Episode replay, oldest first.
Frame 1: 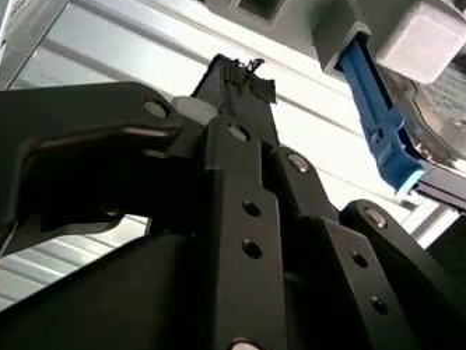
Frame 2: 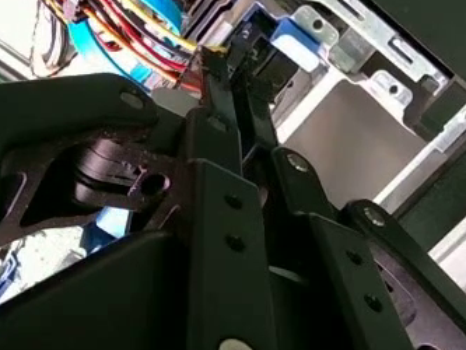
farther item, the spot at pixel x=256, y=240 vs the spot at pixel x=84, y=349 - The spot at pixel x=256, y=240.
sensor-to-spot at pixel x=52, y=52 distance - 0.304 meters.
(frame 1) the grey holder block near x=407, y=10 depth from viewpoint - 0.208 meters.
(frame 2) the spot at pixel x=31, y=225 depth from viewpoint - 0.099 meters.
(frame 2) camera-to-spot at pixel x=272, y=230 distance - 0.115 meters.
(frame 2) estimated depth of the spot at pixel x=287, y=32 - 0.176 meters.
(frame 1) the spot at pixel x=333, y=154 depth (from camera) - 0.426 meters.
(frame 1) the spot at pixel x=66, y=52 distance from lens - 0.371 meters.
